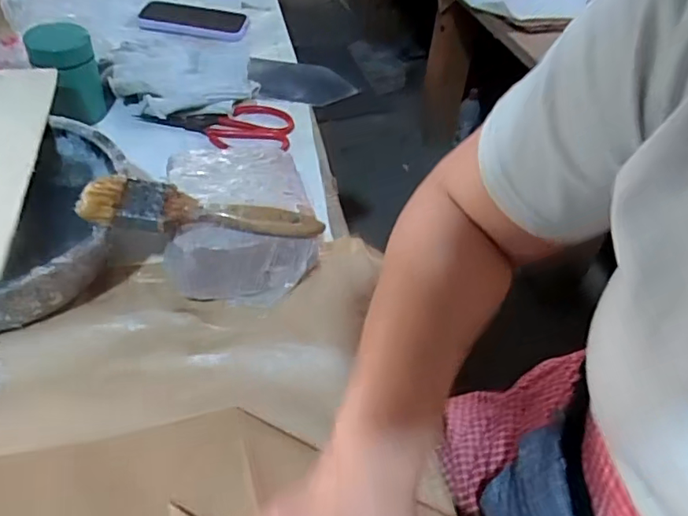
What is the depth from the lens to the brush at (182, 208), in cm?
41.1
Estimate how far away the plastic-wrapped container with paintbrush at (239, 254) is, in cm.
48.2
